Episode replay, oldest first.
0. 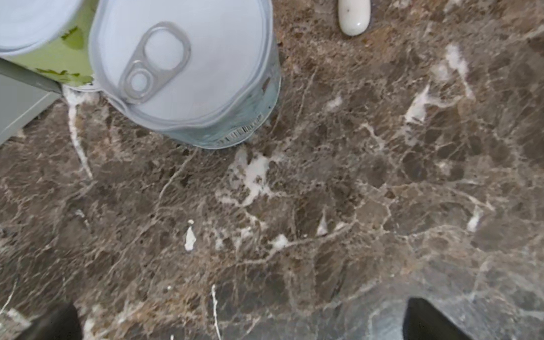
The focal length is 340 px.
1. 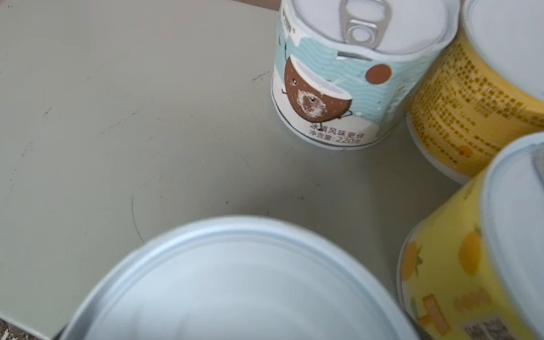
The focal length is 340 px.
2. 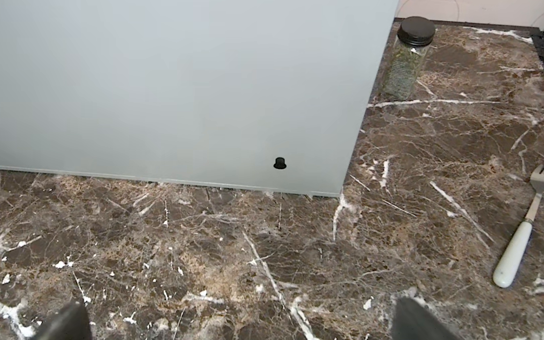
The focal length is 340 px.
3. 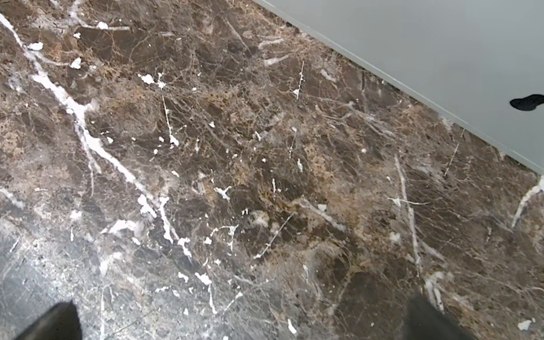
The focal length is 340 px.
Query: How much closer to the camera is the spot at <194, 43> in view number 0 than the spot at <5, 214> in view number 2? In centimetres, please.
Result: 29.9 centimeters
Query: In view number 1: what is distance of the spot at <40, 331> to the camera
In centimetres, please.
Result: 13.0 centimeters
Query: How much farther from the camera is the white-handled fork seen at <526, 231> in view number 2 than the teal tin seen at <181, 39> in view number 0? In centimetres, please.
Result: 28.1 centimeters
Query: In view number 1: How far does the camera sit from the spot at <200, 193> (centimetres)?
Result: 16.1 centimeters
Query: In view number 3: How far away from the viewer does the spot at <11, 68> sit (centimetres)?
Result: 25.9 centimeters
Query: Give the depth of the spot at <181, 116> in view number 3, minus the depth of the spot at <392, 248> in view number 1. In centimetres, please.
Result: 11.7 centimeters
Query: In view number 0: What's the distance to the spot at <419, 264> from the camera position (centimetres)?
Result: 17.4 centimeters
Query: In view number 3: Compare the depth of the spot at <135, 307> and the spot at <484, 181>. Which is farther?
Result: the spot at <484, 181>
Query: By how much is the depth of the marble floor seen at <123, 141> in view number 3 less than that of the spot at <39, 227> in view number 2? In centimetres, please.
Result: 15.0 centimeters
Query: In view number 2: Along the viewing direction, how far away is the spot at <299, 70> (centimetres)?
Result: 26.4 centimeters
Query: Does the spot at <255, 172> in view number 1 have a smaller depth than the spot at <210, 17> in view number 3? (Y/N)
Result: Y
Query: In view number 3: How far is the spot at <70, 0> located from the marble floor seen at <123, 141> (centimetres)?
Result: 13.5 centimeters
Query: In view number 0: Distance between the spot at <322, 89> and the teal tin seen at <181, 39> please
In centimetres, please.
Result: 8.4 centimeters
